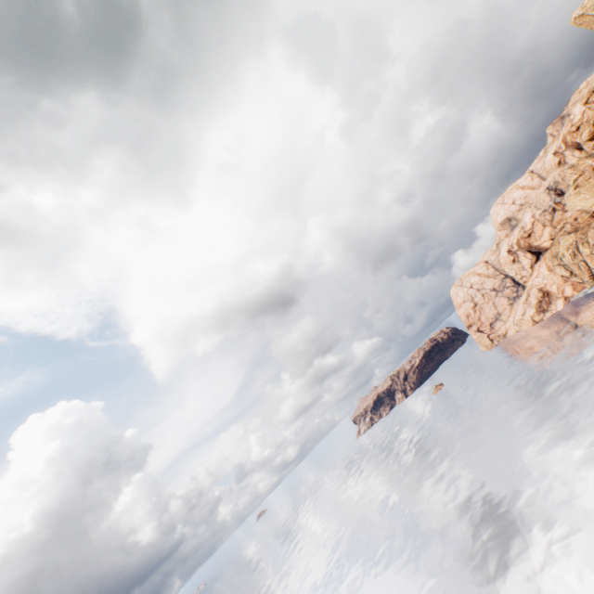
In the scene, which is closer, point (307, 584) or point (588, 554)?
point (588, 554)

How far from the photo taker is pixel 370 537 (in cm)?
7231

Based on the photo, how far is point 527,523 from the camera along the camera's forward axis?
130ft

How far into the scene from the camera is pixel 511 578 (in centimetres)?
3538

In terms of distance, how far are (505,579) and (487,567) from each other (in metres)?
3.70

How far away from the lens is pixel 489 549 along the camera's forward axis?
1628 inches

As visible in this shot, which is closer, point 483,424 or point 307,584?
point 483,424

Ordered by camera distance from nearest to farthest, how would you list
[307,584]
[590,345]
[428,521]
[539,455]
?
[539,455], [428,521], [590,345], [307,584]

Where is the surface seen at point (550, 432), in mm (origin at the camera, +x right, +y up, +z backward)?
(43456, -23118, -50844)

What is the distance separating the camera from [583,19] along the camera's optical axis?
48.2 metres

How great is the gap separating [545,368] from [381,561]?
185 ft

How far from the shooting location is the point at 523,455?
169ft

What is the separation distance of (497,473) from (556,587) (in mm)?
24455

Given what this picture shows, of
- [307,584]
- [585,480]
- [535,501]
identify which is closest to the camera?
[585,480]

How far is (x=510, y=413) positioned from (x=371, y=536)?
44176mm

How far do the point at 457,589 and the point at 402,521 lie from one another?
93.5 ft

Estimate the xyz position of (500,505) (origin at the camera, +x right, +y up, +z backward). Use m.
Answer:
(31.85, -32.58, -46.44)

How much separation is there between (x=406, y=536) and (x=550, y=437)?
3415 centimetres

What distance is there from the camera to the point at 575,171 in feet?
261

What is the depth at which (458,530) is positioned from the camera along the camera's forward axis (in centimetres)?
4944

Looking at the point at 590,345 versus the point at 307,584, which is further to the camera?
the point at 307,584

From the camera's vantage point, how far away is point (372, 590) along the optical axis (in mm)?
54969

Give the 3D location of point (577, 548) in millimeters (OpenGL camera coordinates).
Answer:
(30368, -27256, -32125)
